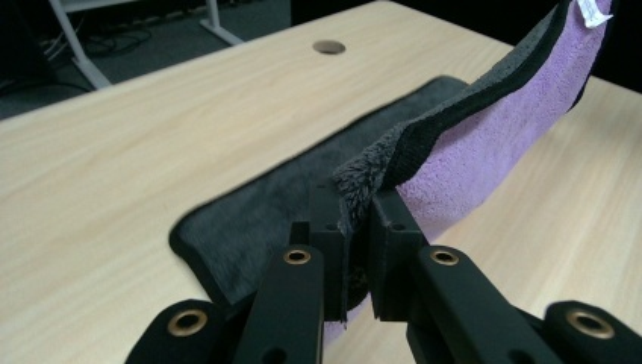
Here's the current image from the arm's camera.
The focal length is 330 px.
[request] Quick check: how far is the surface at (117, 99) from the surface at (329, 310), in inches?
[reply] My estimate is 15.2in.
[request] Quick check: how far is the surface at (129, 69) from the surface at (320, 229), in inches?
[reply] My estimate is 80.2in.
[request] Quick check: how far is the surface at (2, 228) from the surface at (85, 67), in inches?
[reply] My estimate is 70.5in.
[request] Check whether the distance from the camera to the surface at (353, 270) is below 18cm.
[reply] yes
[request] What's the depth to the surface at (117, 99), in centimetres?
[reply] Estimated at 36.6cm.
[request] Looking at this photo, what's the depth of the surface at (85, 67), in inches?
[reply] About 64.5in from the camera.
